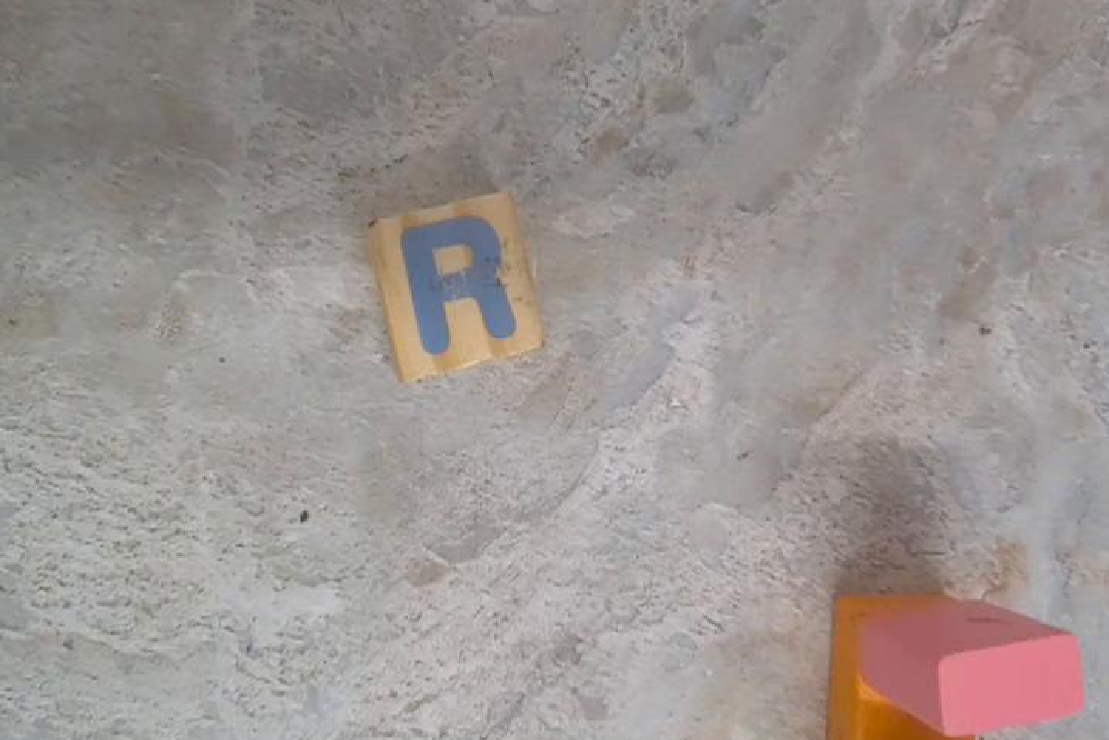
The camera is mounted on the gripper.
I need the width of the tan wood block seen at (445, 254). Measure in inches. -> 1
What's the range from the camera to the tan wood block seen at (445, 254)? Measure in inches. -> 8
